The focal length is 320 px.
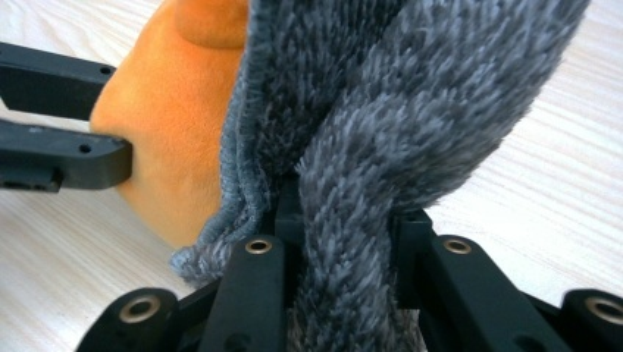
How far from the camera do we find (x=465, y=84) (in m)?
0.060

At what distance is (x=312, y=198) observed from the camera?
0.237ft

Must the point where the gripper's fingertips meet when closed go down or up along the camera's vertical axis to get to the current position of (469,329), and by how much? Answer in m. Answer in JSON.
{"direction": "down", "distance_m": 0.018}

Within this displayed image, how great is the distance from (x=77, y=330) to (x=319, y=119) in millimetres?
171

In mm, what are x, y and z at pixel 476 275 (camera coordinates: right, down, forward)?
(32, 19, 62)

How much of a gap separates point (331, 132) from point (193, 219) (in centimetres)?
8.0

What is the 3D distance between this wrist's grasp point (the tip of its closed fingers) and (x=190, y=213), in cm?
5.8

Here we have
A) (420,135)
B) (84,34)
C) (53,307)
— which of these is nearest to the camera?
(420,135)

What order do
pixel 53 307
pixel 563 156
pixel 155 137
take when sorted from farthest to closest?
pixel 563 156 > pixel 53 307 > pixel 155 137

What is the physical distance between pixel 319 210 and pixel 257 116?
27 mm

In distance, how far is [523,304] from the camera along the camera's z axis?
53 millimetres

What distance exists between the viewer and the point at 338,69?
0.072 metres

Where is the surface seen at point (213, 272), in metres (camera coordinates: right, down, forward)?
(-0.027, 0.027, 0.090)

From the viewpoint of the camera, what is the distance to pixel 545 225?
0.183 m

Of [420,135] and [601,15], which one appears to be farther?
[601,15]

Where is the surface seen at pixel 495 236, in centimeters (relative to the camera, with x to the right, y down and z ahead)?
(10.5, 3.5, 18.0)

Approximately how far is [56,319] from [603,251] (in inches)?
11.59

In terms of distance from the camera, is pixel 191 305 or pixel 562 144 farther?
pixel 562 144

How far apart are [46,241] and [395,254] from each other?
0.200 meters

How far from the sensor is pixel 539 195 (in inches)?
7.50

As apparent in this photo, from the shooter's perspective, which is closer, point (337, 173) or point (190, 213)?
point (337, 173)

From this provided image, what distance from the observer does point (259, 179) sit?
3.46 inches

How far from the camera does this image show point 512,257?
6.89 inches

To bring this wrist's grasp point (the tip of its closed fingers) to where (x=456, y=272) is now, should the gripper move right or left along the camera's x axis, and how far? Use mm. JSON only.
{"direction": "right", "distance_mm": 20}

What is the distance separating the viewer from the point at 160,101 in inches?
4.66

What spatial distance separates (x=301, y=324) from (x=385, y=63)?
0.202 ft

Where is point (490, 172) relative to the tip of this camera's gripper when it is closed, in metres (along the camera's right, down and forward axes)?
(0.102, -0.009, 0.085)
